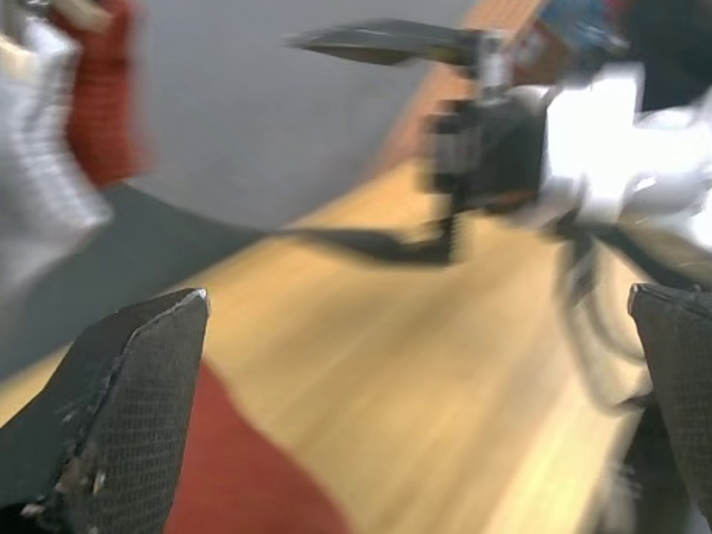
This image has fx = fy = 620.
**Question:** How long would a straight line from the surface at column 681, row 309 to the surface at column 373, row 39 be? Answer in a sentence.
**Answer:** The real-world distance between the surface at column 681, row 309 and the surface at column 373, row 39 is approximately 0.201 metres.

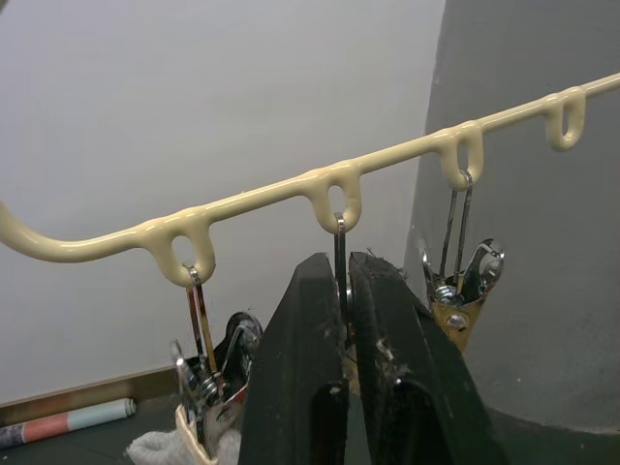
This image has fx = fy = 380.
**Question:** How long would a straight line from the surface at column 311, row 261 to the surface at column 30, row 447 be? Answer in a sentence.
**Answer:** The real-world distance between the surface at column 311, row 261 and the surface at column 30, row 447 is approximately 1.141 metres.

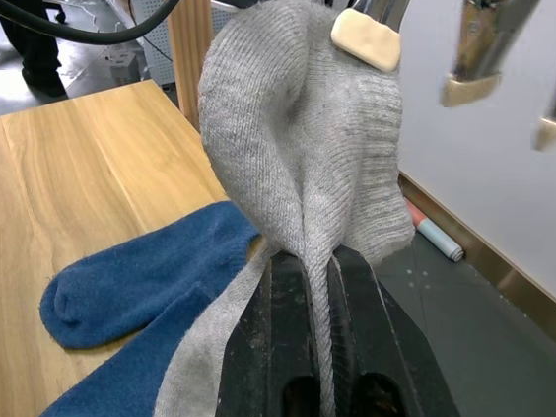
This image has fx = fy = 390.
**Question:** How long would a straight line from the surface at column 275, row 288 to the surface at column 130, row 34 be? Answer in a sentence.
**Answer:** The real-world distance between the surface at column 275, row 288 and the surface at column 130, row 34 is approximately 0.154 metres.

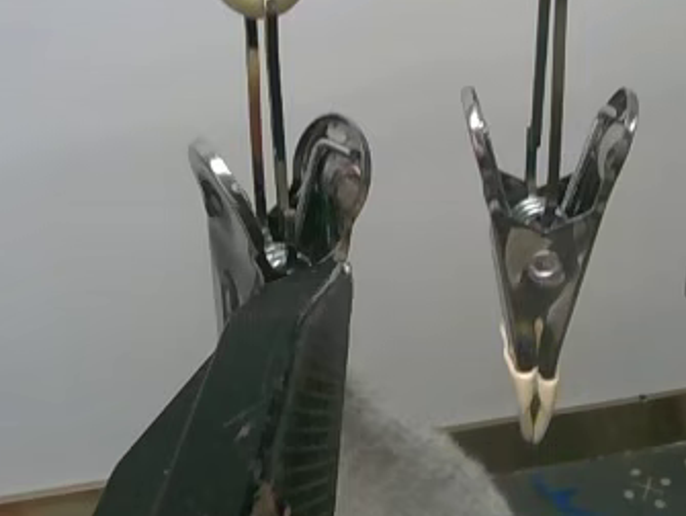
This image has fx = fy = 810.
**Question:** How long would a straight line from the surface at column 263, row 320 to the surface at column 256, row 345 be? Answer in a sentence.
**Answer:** The real-world distance between the surface at column 263, row 320 and the surface at column 256, row 345 is approximately 0.004 metres.

